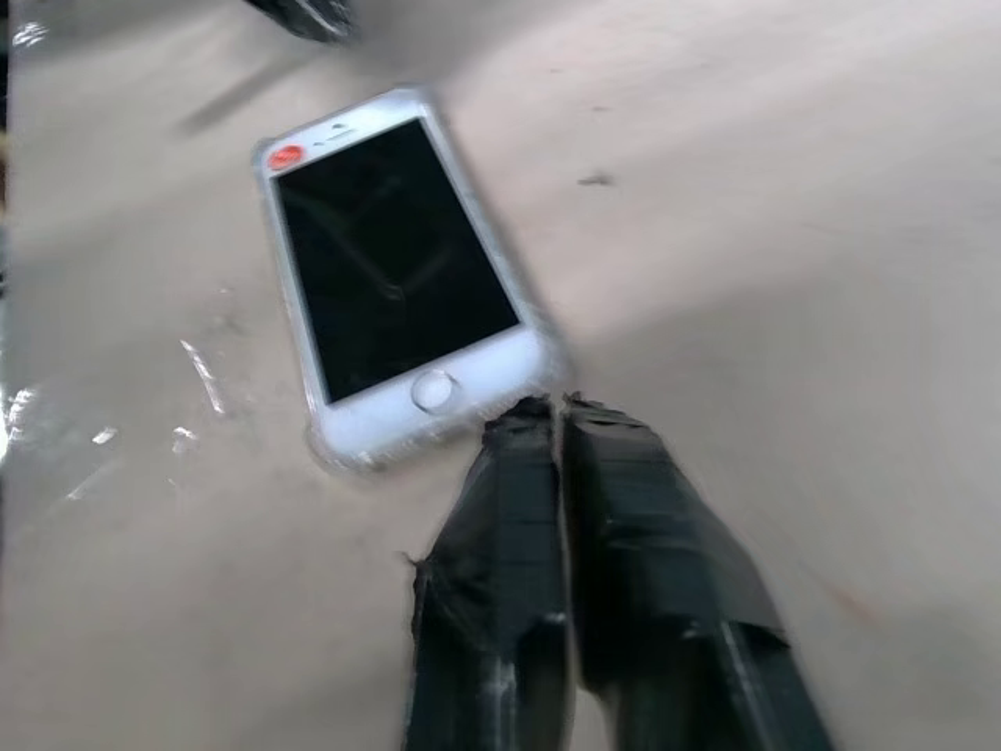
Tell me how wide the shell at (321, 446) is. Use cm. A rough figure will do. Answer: approximately 6cm
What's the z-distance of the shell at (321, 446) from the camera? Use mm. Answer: approximately 147mm
